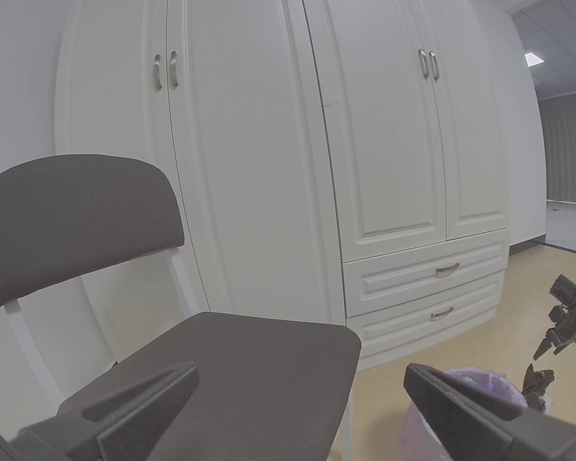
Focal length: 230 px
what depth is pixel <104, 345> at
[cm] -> 71.5
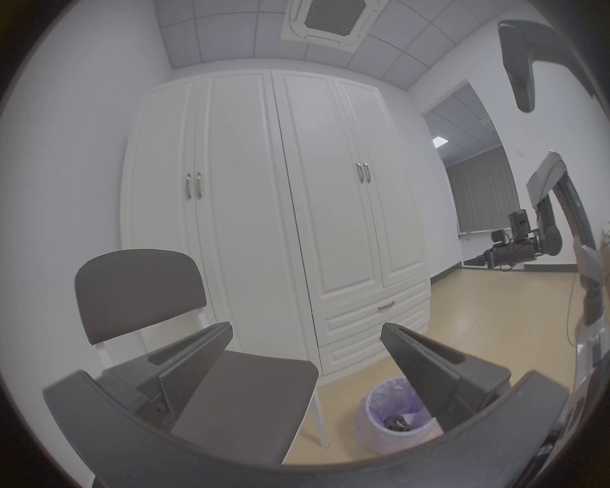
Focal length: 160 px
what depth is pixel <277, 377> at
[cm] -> 32.6
